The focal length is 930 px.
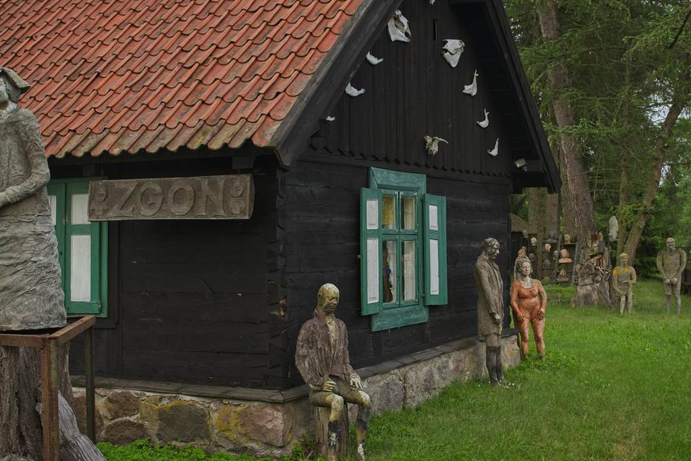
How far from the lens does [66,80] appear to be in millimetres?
9755

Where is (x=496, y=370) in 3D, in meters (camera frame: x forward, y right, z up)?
(11.88, 1.90, -1.77)

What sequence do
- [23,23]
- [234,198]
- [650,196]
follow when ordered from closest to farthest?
[234,198] < [23,23] < [650,196]

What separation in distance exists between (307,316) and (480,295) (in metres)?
3.79

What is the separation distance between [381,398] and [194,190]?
324 centimetres

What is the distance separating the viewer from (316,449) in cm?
812

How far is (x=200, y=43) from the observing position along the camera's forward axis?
372 inches

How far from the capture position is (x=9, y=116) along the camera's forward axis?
5.74 m

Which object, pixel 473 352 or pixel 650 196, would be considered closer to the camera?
pixel 473 352

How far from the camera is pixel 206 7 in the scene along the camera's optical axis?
1008 cm

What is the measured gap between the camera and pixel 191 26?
9.88 m

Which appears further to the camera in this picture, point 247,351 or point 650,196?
point 650,196

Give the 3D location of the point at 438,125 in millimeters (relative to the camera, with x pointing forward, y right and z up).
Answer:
(11570, 1150, 1307)

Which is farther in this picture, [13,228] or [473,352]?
[473,352]

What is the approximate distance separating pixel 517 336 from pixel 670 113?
13.8 metres

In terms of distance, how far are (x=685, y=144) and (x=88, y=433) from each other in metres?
22.6

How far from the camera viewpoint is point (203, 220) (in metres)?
8.60

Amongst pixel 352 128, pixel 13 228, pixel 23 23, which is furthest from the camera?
pixel 23 23

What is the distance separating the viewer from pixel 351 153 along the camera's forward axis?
953cm

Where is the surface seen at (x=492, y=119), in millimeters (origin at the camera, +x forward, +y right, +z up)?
(13418, 2122, 1603)

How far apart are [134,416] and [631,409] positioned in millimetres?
5360

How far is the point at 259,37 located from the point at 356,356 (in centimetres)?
341

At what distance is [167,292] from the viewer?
8.83 m
